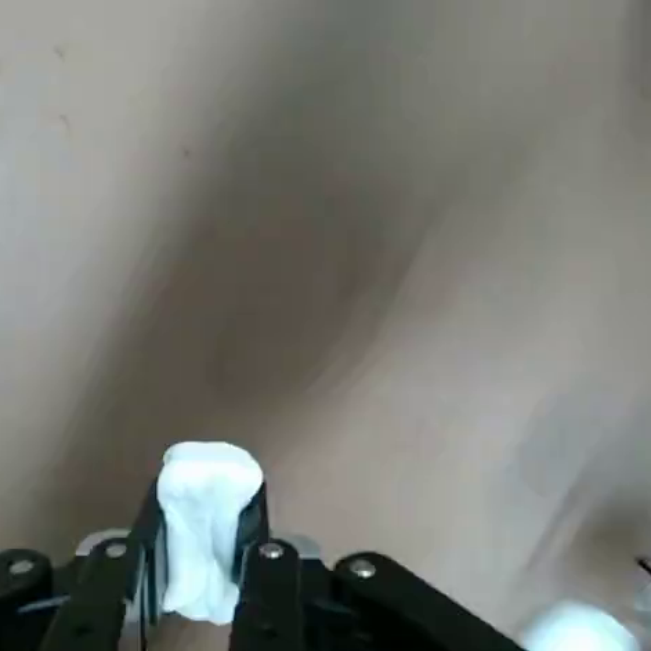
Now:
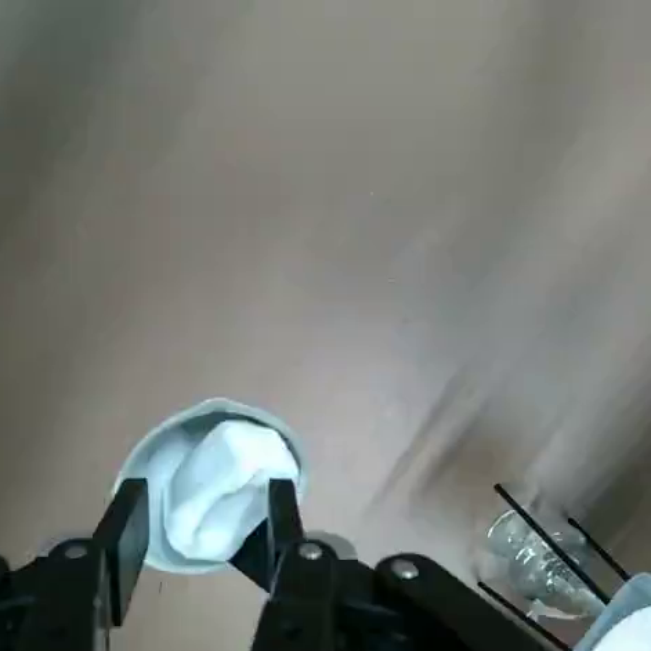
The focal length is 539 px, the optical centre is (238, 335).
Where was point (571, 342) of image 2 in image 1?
out of view
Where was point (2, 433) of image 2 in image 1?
hidden
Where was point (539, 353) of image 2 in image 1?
out of view
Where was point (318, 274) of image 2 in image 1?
[457, 394]
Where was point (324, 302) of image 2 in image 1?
[463, 415]
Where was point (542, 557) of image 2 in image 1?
out of view
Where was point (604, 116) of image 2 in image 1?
out of view
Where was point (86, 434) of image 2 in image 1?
hidden
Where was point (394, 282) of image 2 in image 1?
[523, 392]
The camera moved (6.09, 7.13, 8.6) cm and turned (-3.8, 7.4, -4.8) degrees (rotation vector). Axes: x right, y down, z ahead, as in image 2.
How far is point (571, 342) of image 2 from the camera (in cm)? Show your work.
Match in image 1: out of view, so can't triangulate
Depth by eye ≈ 44.2 cm
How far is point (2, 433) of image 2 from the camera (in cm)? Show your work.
Match in image 1: hidden, so can't triangulate
Depth by eye ≈ 34.3 cm
